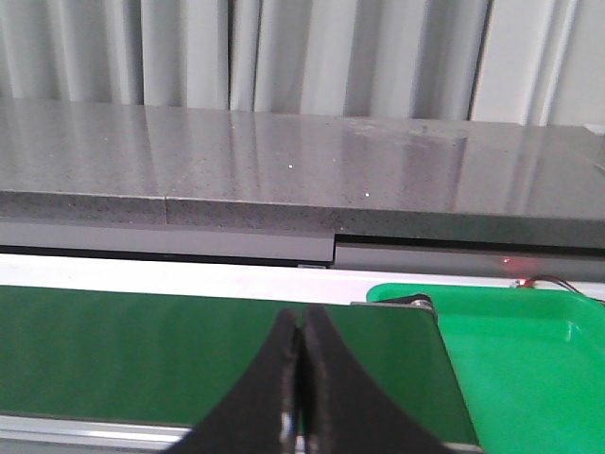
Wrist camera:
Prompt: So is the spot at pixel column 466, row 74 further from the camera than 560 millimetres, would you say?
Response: Yes.

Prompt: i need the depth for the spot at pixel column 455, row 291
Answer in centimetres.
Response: 53.6 centimetres.

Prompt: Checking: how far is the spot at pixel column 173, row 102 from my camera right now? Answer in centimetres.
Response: 120.6 centimetres.

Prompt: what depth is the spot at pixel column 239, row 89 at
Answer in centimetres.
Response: 115.6 centimetres.

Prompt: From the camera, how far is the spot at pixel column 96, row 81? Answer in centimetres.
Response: 119.4 centimetres.

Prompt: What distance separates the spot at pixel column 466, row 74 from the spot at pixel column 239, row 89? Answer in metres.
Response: 0.552 metres.

